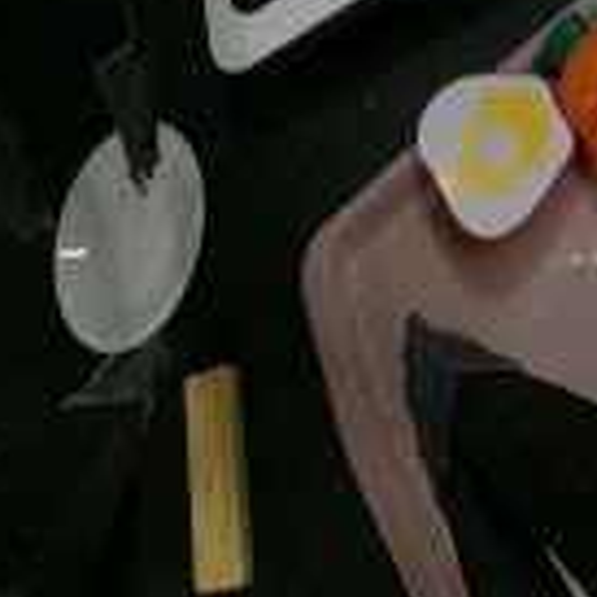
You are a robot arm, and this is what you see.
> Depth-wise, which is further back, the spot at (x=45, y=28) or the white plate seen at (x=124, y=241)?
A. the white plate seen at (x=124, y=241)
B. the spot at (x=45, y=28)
B.
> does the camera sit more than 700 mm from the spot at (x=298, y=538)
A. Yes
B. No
B.
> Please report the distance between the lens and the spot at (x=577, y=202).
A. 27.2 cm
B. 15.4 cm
A.
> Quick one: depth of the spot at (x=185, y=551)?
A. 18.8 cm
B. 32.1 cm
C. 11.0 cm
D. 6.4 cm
B.
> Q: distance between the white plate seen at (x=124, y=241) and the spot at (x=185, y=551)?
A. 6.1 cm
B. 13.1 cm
B.
